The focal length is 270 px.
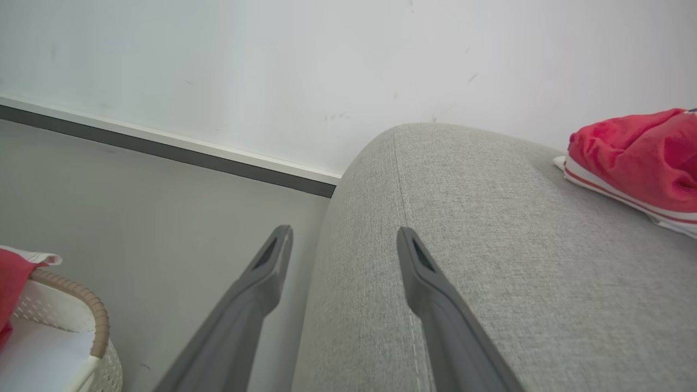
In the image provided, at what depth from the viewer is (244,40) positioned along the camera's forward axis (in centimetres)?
45.4

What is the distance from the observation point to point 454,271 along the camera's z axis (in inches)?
5.43

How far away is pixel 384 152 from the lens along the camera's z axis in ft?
0.828

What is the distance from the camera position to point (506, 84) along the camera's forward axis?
469 mm

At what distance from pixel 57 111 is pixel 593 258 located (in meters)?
0.906

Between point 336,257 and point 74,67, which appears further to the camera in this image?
point 74,67

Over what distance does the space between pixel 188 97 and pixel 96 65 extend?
7.18 inches

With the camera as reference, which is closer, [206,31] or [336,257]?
[336,257]

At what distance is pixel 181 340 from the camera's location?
0.371m

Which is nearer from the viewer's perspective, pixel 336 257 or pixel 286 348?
pixel 336 257

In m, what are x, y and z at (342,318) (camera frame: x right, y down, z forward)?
(-0.003, 0.061, 0.159)

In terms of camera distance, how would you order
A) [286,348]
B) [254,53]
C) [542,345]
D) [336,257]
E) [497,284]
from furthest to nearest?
[254,53] > [286,348] > [336,257] > [497,284] > [542,345]

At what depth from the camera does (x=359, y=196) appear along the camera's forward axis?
0.761 ft

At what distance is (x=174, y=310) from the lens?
396 mm

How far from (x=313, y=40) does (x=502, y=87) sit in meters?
0.348

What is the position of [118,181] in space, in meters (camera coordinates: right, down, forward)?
(-0.470, -0.073, 0.532)

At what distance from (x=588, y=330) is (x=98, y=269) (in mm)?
578

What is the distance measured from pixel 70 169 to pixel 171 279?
0.354 m

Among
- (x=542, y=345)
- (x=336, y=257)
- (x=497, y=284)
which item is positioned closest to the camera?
(x=542, y=345)

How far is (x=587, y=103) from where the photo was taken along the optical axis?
477mm

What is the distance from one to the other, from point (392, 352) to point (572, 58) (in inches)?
22.99

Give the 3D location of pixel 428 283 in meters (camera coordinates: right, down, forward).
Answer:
(0.024, 0.020, 0.080)

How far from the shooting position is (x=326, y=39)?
1.460 ft
